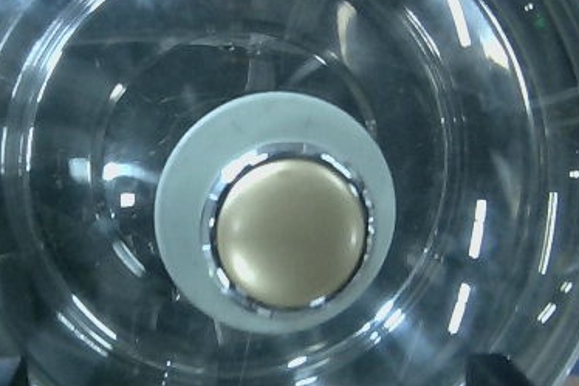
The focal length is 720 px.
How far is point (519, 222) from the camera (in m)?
0.26
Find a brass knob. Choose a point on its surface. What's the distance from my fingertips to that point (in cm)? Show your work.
Where the fingertips would meet: pixel (244, 376), depth ~ 15.9 cm
Brass knob: pixel (291, 225), depth ~ 18.1 cm
Ahead = object depth - fingertip depth = 18.1 - 15.9 = 2.2 cm
Right of the fingertips ~ 1.3 cm
Down from the fingertips ~ -3.2 cm
Total distance = sqrt(ahead**2 + right**2 + down**2) = sqrt(2.2**2 + 1.3**2 + (-3.2)**2) = 4.1 cm
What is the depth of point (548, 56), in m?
0.24
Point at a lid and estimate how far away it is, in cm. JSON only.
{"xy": [260, 144], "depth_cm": 19.1}
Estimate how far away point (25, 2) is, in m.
0.24
